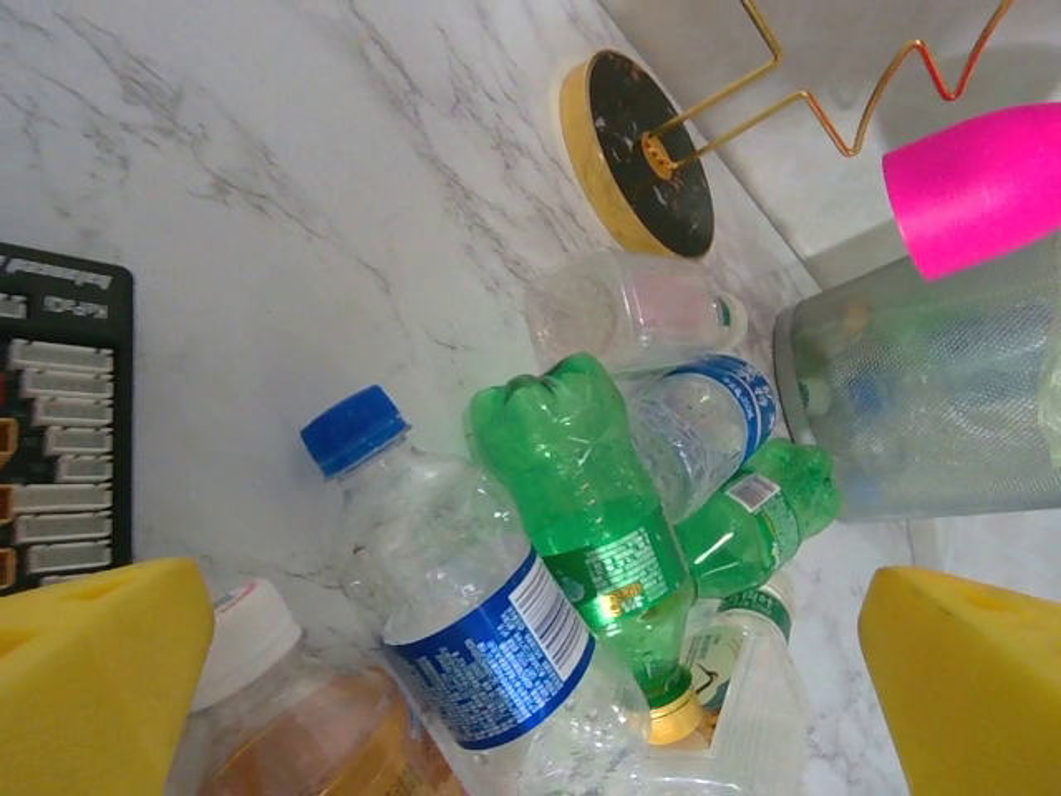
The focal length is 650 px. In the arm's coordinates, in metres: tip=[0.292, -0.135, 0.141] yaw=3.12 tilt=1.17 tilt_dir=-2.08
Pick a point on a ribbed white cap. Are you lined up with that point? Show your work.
Ribbed white cap: at (256, 629)
Going straight down, the gripper lands at: (249, 626)
Error right in the image ≈ 0.001 m
Error up in the image ≈ -0.001 m
Image right, in the arm's axes = (cos(yaw), sin(yaw)) = (cos(3.12), sin(3.12)) = (-1.000, 0.022)
Image up, in the arm's axes = (-sin(yaw), cos(yaw)) = (-0.022, -1.000)
Move = error right · image right + error up · image up = 0.001 · (-1.000, 0.022) + (-0.001) · (-0.022, -1.000) = (-0.001, 0.001) m
Target = tip + move = (0.292, -0.135) + (-0.001, 0.001) = (0.291, -0.134) m
Distance to move = √((-0.001)² + 0.001²) = 0.001 m
Lined up (within 0.02 m)? 0.001 < 0.02, so yes
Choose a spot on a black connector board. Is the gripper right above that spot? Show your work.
Black connector board: at (63, 305)
Going straight down, the gripper lands at: (249, 626)
Error right in the image ≈ -0.054 m
Error up in the image ≈ 0.073 m
Image right, in the arm's axes = (cos(yaw), sin(yaw)) = (cos(3.12), sin(3.12)) = (-1.000, 0.022)
Image up, in the arm's axes = (-sin(yaw), cos(yaw)) = (-0.022, -1.000)
Move = error right · image right + error up · image up = -0.054 · (-1.000, 0.022) + 0.073 · (-0.022, -1.000) = (0.052, -0.074) m
Target = tip + move = (0.292, -0.135) + (0.052, -0.074) = (0.344, -0.209) m
Distance to move = √(0.052² + (-0.074)²) = 0.090 m
Lined up (within 0.02 m)? 0.090 ≥ 0.02, so no
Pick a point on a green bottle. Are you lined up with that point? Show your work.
Green bottle: at (783, 498)
Going straight down, the gripper lands at: (249, 626)
Error right in the image ≈ 0.267 m
Error up in the image ≈ 0.084 m
Image right, in the arm's axes = (cos(yaw), sin(yaw)) = (cos(3.12), sin(3.12)) = (-1.000, 0.022)
Image up, in the arm's axes = (-sin(yaw), cos(yaw)) = (-0.022, -1.000)
Move = error right · image right + error up · image up = 0.267 · (-1.000, 0.022) + 0.084 · (-0.022, -1.000) = (-0.269, -0.078) m
Target = tip + move = (0.292, -0.135) + (-0.269, -0.078) = (0.023, -0.213) m
Distance to move = √((-0.269)² + (-0.078)²) = 0.280 m
Lined up (within 0.02 m)? 0.280 ≥ 0.02, so no
